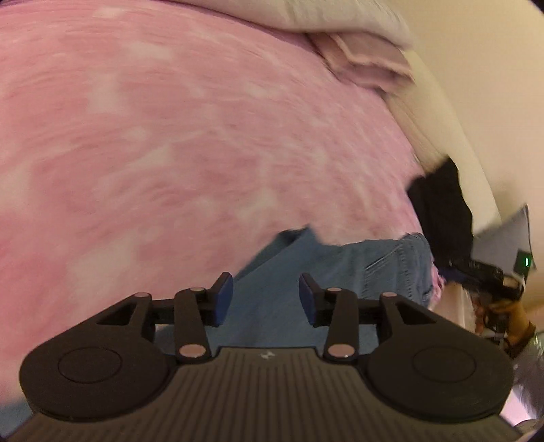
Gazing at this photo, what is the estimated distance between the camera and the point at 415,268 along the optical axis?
0.391 meters

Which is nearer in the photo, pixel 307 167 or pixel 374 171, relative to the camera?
pixel 307 167

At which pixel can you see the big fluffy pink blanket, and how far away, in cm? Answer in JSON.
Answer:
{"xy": [204, 136], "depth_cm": 29.5}

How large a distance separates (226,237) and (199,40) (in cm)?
35.9

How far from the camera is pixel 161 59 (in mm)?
292

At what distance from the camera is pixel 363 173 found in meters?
0.515

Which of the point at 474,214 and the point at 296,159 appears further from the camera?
the point at 474,214

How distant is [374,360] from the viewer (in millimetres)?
54

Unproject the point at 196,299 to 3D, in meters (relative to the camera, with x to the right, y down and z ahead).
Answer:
(-0.029, 0.031, 0.096)

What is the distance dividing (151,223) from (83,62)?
0.797 ft

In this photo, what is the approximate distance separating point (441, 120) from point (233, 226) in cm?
100.0

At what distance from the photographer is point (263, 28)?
511mm

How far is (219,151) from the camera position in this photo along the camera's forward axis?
30.1 centimetres

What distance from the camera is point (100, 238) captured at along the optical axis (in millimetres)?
182

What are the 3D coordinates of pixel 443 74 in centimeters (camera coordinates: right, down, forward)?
(85.1, -71.3, 84.9)

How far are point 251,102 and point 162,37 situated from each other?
0.634ft

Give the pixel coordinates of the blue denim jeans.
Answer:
(289,272)

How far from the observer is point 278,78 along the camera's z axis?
1.496ft

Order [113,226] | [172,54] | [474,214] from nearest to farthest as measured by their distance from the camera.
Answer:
[113,226], [172,54], [474,214]
